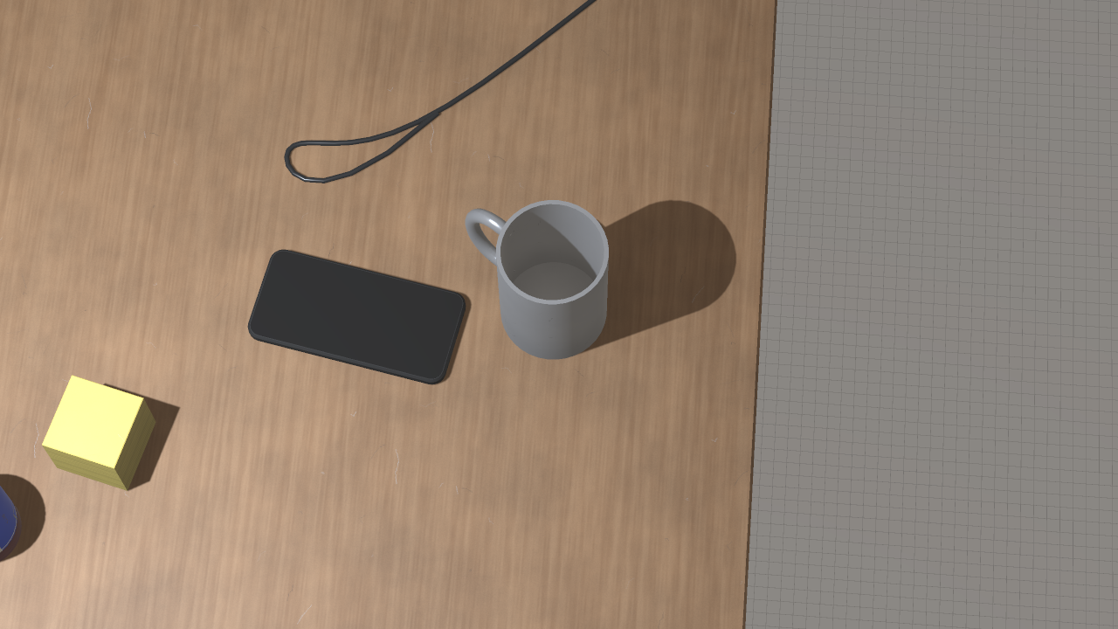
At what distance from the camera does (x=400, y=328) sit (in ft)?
5.592

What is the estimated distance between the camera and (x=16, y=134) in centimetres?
176.9

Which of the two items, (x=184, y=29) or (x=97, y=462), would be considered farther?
(x=184, y=29)

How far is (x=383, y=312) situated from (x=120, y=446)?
0.682 feet

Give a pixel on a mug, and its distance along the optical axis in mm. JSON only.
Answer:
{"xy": [548, 268], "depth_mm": 1725}

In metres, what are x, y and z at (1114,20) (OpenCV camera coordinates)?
(0.582, -0.308, 2.551)

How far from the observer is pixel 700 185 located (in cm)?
175.1

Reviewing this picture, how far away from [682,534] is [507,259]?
0.222 metres

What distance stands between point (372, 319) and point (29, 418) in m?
0.247

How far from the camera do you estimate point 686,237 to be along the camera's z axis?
173.7cm

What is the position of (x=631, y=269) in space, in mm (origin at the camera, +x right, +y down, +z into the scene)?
(52, -32, 1728)

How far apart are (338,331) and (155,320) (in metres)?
0.131

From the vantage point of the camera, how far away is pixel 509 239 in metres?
1.647

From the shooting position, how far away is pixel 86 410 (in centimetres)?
163.8

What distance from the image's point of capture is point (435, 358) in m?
1.696

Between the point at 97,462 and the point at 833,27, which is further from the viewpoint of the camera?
the point at 833,27

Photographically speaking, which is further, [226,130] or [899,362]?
[899,362]

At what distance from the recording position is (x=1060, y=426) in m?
2.391
